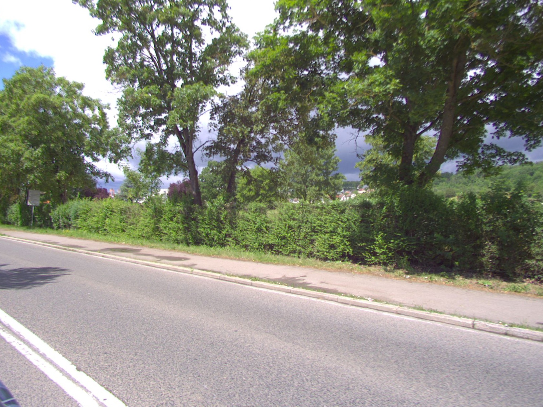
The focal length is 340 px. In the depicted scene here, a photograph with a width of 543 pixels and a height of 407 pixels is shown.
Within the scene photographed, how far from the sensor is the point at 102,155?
25.5 meters

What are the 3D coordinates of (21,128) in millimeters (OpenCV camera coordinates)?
(-17504, -5122, 22546)

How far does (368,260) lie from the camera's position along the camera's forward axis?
962 cm

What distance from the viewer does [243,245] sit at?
12.6m

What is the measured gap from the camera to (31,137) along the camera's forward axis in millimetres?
26205

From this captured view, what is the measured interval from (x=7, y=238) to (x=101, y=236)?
6.46 metres

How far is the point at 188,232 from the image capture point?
48.3ft

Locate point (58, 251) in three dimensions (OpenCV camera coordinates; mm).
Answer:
(-8312, 1824, 12716)

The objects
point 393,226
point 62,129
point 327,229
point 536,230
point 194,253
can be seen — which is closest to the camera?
point 536,230

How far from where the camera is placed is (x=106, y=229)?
18.4 m

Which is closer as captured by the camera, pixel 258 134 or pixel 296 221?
pixel 296 221

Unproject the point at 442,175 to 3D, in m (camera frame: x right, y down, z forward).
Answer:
(4.55, -0.74, 9.41)

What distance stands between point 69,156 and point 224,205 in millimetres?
17597

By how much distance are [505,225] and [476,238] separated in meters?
0.65

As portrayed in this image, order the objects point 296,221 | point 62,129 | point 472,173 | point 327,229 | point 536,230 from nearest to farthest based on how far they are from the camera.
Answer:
point 536,230 < point 327,229 < point 296,221 < point 472,173 < point 62,129

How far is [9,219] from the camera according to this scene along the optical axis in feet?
102

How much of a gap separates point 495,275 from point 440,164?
312 centimetres

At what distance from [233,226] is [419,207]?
6768 mm

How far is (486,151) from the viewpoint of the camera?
12.7 m

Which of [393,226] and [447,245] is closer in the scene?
[447,245]

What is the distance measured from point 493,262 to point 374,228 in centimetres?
272

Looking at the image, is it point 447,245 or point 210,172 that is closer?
point 447,245

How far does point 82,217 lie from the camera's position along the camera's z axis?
68.0 feet
